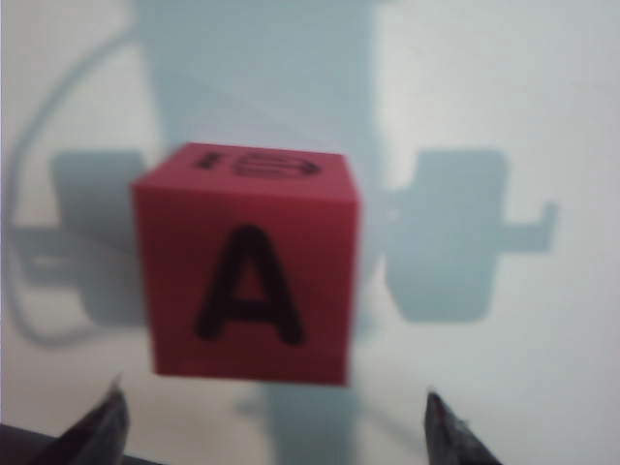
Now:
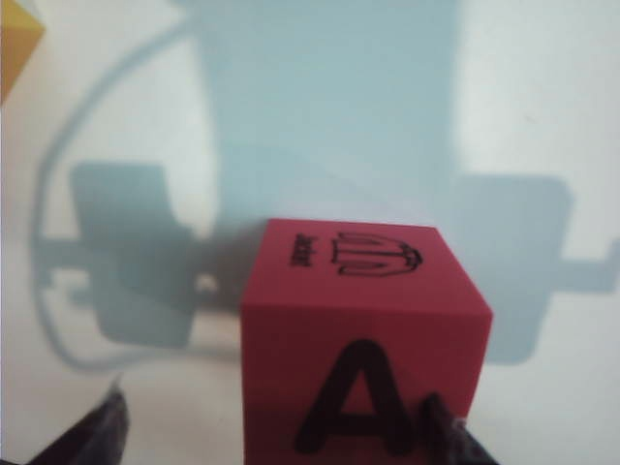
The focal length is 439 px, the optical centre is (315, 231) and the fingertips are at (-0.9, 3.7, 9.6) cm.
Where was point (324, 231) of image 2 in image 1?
[236, 151]
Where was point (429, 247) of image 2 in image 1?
[329, 165]
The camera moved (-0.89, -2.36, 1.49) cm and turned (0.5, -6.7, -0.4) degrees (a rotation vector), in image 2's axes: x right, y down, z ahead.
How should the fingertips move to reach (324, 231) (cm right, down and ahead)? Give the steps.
Same point in image 1: (236, 151)
Lens distortion: small
Without the rotation = (236, 151) rotated by (-0.5, 6.7, 0.4) degrees = (289, 156)
Shift in y = 156 − 231 = -75 px
Pixels from centre = 156 − 231 = -75 px
Depth = (focal length × move down − pixels from centre × move ahead) / shift = (439 × (-2.36) − (-75) × 1.49) / (-75) = (-1036.04 − (-111.75)) / (-75) = -924.29 / (-75) = 12.3 cm
Right of the camera = (x − centre x) × depth / focal length = (324 − 315) × 12.3 / 439 = 0.3 cm
Down from the camera = (y − centre y) × depth / focal length = (231 − 231) × 12.3 / 439 = 0.0 cm
From the fingertips = (right, down, depth) − fingertips = (0.3, 0.0, 12.3) − (-0.9, 3.7, 9.6) = (1.2, -3.7, 2.7) cm
Would the fingertips close on that exact spot? no
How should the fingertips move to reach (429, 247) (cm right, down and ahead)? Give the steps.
Same point in image 1: (329, 165)
Lens distortion: small
Without the rotation = (329, 165) rotated by (-0.5, 6.7, 0.4) degrees = (381, 169)
Shift in y = 169 − 247 = -78 px
Pixels from centre = 169 − 231 = -62 px
Depth = (focal length × move down − pixels from centre × move ahead) / shift = (439 × (-2.36) − (-62) × 1.49) / (-78) = (-1036.04 − (-92.38)) / (-78) = -943.66 / (-78) = 12.1 cm
Right of the camera = (x − centre x) × depth / focal length = (429 − 315) × 12.1 / 439 = 3.1 cm
Down from the camera = (y − centre y) × depth / focal length = (247 − 231) × 12.1 / 439 = 0.4 cm
From the fingertips = (right, down, depth) − fingertips = (3.1, 0.4, 12.1) − (-0.9, 3.7, 9.6) = (4.0, -3.3, 2.5) cm
Would the fingertips close on that exact spot? no
